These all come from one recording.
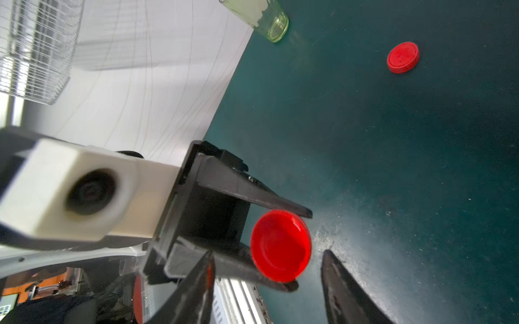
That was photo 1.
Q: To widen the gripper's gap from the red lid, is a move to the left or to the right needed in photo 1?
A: Left
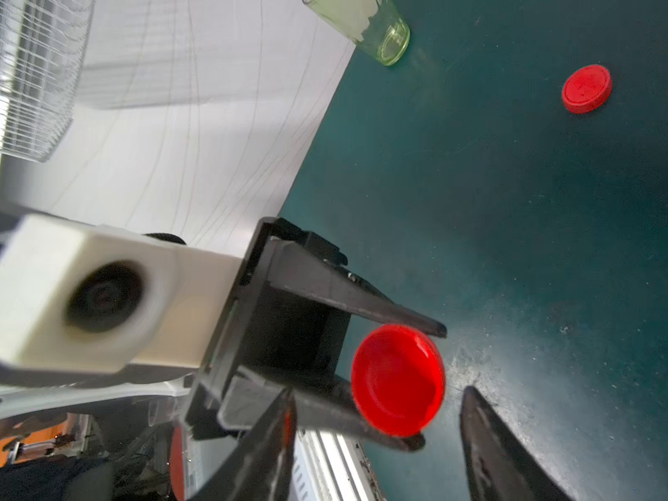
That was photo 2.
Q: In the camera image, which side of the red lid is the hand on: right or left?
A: Left
